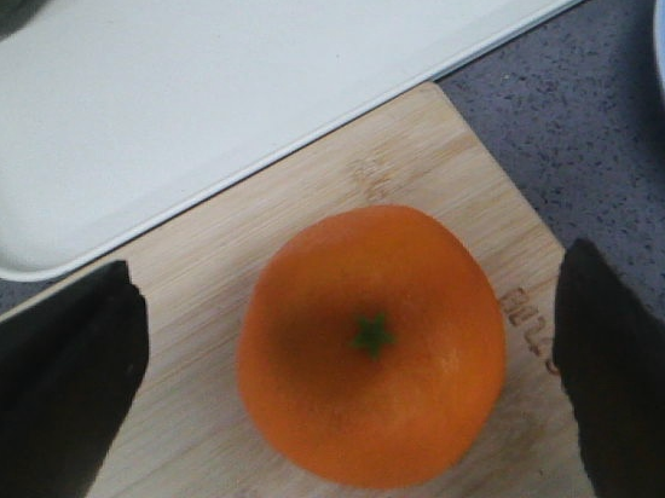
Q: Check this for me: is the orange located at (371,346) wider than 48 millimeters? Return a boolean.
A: True
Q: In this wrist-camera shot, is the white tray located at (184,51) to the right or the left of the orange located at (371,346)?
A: Left
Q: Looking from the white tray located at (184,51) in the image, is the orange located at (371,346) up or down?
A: Down
